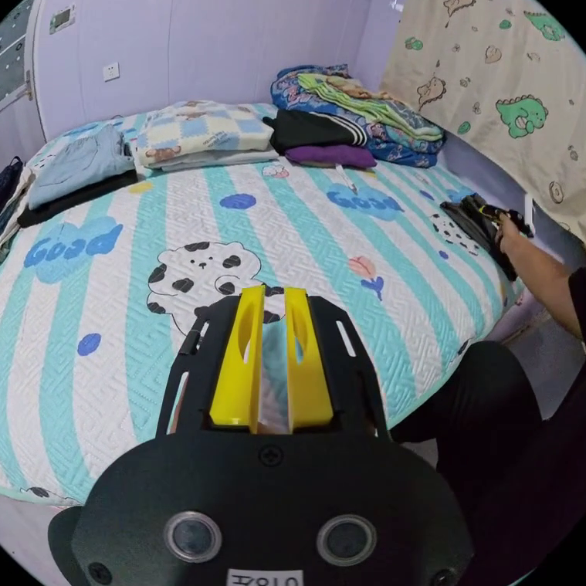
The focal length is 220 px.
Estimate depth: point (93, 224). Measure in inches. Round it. Maybe 16 in.
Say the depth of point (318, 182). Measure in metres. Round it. Point (318, 182) sits about 0.68 m away.
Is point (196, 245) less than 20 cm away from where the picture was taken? no
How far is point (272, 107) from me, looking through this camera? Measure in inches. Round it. Around 52 in.
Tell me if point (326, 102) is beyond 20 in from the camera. yes
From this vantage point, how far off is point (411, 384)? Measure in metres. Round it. That's 0.35 m.
